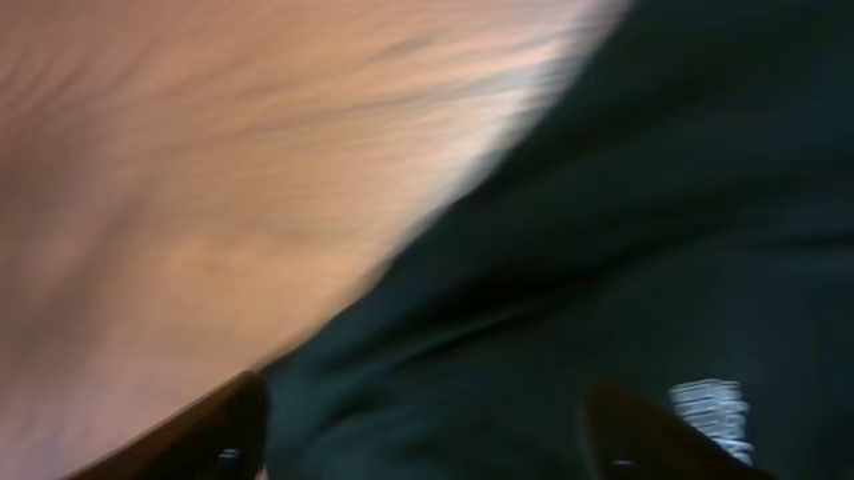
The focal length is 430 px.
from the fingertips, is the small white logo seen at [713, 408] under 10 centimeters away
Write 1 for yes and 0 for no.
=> 0
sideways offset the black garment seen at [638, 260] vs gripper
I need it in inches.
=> right 4.3 inches
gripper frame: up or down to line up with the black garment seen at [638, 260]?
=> down
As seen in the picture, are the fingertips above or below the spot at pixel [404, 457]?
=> above
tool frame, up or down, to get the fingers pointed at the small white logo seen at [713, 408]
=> down
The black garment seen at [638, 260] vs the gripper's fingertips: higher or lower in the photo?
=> higher
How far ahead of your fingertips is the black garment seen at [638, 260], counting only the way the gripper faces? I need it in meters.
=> 0.126 meters
